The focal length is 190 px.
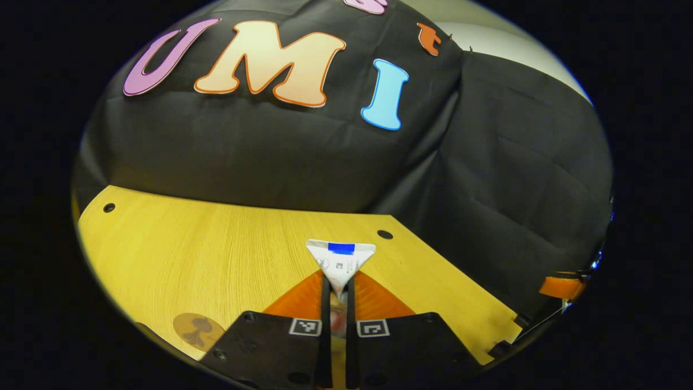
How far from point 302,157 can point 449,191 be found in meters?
0.554

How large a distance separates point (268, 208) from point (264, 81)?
394 millimetres

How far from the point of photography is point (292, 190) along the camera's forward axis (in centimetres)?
51.2

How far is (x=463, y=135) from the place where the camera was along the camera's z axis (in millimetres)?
557

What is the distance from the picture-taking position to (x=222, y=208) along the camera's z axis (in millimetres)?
406

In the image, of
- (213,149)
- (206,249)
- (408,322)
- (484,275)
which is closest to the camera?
(408,322)

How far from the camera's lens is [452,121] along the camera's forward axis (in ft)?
1.895

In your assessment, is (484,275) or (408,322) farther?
(484,275)

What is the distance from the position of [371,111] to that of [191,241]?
588 millimetres

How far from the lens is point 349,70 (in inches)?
15.32

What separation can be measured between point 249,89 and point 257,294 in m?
0.475

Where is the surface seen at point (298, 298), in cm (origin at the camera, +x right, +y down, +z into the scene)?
(-2.8, 6.9, 8.9)

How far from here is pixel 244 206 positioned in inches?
18.01

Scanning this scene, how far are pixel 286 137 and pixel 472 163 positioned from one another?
65.0 centimetres

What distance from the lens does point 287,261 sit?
322 millimetres

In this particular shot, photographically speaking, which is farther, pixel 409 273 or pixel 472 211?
pixel 472 211

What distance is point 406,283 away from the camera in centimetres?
33.7

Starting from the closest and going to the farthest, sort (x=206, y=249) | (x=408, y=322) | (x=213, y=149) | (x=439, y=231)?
(x=408, y=322)
(x=206, y=249)
(x=213, y=149)
(x=439, y=231)

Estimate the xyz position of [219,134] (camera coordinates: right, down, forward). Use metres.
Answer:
(-0.307, -0.167, 0.342)

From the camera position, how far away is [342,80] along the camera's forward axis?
399mm

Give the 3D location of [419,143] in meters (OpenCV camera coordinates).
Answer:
(0.267, -0.215, 0.608)

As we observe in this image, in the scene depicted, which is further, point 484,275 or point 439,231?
point 439,231

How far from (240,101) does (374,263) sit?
531 millimetres
